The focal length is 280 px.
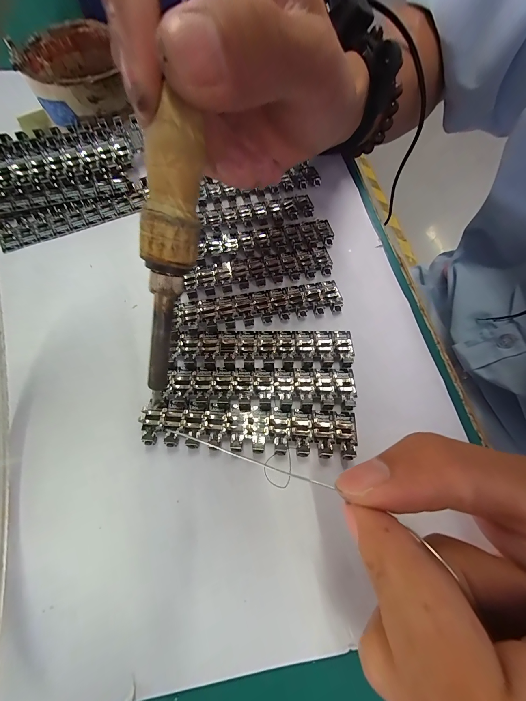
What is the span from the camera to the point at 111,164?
19.7cm

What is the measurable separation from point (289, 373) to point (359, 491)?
0.082 metres

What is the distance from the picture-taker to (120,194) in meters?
0.202

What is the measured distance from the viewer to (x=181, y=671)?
11.0cm

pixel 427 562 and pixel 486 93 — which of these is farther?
pixel 486 93

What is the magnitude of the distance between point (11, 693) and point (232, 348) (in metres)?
0.163

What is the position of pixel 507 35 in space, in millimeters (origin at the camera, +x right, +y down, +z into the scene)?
(177, -228, 202)

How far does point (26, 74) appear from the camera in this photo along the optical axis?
186mm

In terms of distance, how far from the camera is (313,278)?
0.184 metres

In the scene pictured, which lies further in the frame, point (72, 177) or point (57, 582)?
point (72, 177)

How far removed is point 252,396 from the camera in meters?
0.153

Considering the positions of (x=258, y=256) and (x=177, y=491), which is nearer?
(x=177, y=491)

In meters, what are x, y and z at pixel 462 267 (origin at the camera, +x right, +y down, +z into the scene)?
(0.218, -0.091, 0.305)

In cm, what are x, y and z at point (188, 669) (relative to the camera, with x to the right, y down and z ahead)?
(-2.9, 12.5, 10.9)

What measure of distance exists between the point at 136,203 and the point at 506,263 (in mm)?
338

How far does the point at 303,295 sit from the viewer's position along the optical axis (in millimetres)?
178

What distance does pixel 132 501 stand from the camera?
0.444 feet

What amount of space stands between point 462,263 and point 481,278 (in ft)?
0.093

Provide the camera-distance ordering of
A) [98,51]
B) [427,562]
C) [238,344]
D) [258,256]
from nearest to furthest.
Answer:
[427,562] < [238,344] < [258,256] < [98,51]

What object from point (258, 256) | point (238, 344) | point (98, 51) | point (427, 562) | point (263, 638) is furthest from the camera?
point (98, 51)

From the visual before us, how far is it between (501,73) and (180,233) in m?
0.299

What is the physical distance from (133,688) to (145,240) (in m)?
0.170

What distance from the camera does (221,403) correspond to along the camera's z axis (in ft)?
0.498
